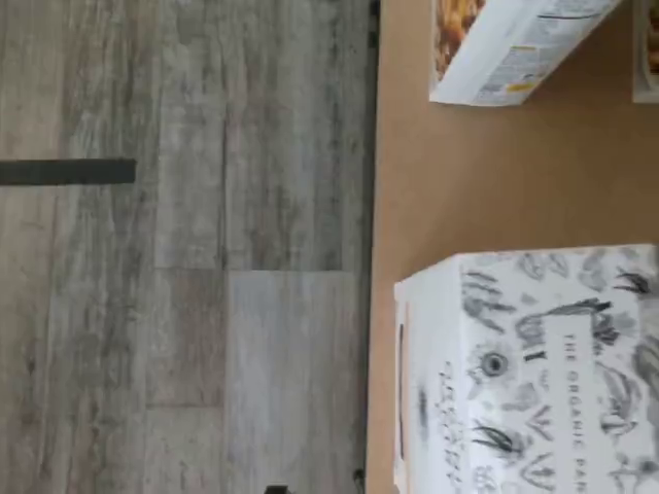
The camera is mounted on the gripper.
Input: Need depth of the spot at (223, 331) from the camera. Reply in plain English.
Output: In camera coordinates, the spot at (223, 331) has a depth of 44.5 cm.
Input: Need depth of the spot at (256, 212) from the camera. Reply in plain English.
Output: In camera coordinates, the spot at (256, 212) has a depth of 45.5 cm.
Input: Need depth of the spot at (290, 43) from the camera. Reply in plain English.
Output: In camera coordinates, the spot at (290, 43) has a depth of 46.9 cm.
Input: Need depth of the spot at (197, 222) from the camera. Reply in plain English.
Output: In camera coordinates, the spot at (197, 222) has a depth of 45.2 cm.
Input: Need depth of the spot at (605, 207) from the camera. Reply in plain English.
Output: In camera coordinates, the spot at (605, 207) has a depth of 38.4 cm.
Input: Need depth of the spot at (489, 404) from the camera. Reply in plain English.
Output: In camera coordinates, the spot at (489, 404) has a depth of 19.1 cm.
